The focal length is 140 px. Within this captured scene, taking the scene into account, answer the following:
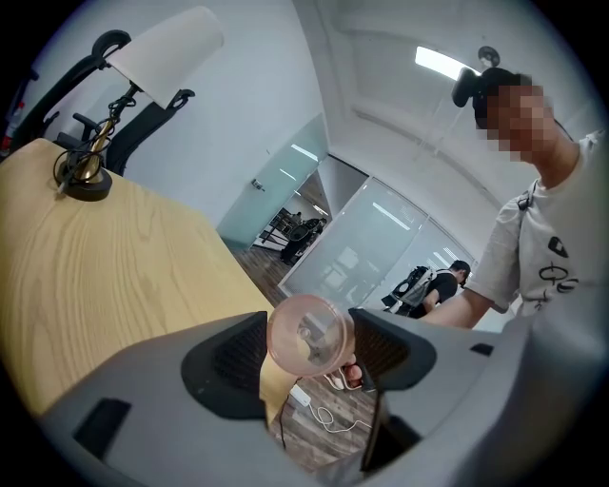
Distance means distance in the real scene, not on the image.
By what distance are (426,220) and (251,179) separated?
2.553m

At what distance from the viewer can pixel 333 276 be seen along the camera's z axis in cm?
200.7

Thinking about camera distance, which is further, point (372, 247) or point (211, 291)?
point (372, 247)

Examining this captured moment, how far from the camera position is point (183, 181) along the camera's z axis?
1.048 m

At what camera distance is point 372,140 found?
7.280 ft

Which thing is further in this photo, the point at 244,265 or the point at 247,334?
the point at 244,265

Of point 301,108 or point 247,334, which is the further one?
point 301,108

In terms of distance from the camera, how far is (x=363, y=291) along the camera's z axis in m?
1.847

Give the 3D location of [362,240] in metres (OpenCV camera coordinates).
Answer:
(0.802, -0.027, 2.001)

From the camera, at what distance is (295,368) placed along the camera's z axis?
74 millimetres

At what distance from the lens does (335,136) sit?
2371mm

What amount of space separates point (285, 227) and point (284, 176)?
58.25 inches

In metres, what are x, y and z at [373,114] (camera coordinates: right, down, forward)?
(1.243, -2.380, 2.005)

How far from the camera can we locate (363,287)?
6.094ft

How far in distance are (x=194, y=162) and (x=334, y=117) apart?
234.1cm

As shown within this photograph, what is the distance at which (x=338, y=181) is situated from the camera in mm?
2920

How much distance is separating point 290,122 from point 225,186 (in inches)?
44.66

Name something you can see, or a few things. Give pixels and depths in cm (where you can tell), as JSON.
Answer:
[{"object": "cup", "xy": [306, 335], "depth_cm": 8.5}, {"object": "lamp", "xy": [86, 176]}]
